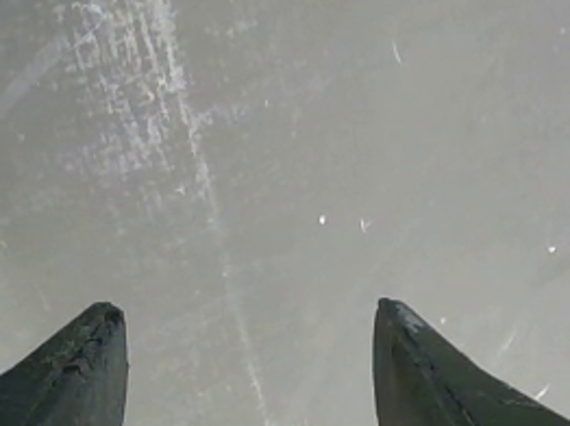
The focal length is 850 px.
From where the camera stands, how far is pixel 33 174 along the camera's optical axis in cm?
20.5

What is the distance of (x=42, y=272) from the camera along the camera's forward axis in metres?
0.21

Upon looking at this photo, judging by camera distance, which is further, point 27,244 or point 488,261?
point 488,261

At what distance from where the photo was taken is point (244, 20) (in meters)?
0.22

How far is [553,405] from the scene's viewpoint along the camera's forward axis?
361mm

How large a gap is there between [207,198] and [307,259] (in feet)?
0.14

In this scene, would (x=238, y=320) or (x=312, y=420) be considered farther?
(x=312, y=420)

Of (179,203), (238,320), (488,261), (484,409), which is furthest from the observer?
(488,261)

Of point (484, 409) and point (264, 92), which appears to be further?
point (264, 92)

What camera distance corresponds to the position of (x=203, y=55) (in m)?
0.22

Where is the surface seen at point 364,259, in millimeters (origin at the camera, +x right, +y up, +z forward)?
(25, -15, 274)

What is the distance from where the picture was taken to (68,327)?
0.419 feet

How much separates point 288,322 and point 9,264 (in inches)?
3.63

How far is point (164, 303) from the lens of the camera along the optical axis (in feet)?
0.78

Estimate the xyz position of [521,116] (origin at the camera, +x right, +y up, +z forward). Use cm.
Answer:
(8.0, 3.3, 29.2)

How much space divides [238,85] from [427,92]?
2.68 inches

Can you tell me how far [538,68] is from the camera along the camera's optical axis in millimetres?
289

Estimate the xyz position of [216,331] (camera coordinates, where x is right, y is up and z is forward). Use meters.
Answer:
(-0.021, -0.035, 0.251)

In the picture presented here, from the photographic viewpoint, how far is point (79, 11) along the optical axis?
0.650 ft

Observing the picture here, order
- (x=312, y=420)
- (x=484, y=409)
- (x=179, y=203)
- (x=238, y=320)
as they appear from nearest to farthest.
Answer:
(x=484, y=409) → (x=179, y=203) → (x=238, y=320) → (x=312, y=420)

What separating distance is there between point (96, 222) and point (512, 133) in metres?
0.15

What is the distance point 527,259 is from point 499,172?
0.04m

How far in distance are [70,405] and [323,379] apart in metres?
0.19
